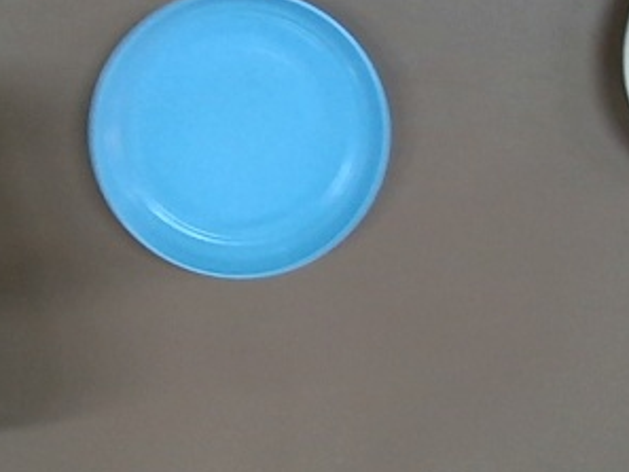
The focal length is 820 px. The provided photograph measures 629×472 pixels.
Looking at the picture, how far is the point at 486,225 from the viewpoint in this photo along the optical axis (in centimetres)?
61.1

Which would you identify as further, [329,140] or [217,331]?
[217,331]

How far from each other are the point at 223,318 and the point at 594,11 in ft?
1.11

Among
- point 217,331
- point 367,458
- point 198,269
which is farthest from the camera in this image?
point 367,458

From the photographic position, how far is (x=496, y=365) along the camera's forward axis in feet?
2.13

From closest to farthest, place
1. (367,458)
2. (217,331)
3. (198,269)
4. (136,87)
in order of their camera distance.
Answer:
(136,87) < (198,269) < (217,331) < (367,458)

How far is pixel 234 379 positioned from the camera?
24.71 inches

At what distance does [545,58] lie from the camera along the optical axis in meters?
0.58

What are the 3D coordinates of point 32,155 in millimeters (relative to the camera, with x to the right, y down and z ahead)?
(-195, -56, 552)

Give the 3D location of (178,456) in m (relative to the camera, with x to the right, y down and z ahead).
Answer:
(-0.107, 0.172, 0.644)

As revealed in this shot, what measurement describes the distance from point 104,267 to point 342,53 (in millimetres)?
227

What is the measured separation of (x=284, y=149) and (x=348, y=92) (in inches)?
2.30

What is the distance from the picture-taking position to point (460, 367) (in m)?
0.65

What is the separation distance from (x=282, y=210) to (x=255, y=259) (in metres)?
0.04

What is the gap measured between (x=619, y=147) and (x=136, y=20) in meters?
0.35

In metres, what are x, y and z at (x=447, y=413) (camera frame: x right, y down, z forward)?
(0.102, 0.138, 0.660)

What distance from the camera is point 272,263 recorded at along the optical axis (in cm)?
58.3

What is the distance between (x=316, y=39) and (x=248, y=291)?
0.19 metres

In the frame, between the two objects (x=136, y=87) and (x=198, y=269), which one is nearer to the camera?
(x=136, y=87)

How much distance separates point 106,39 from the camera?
53.3 centimetres

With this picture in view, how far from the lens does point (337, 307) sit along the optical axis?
0.62 metres

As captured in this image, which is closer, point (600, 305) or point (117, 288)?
point (117, 288)

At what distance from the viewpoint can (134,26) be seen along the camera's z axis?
0.53 m
